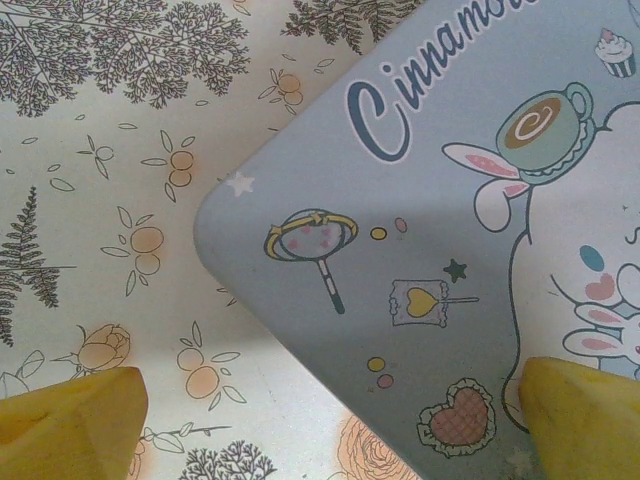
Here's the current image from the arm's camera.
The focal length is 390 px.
the spot at (55, 260) range from camera:
15.2 centimetres.
the spot at (441, 38) depth from viewpoint:
10.2 centimetres.
est. distance the spot at (55, 260) to the spot at (436, 393):
14.8 centimetres.
nearest to cam (the spot at (287, 73)|the spot at (436, 393)):
The spot at (436, 393).
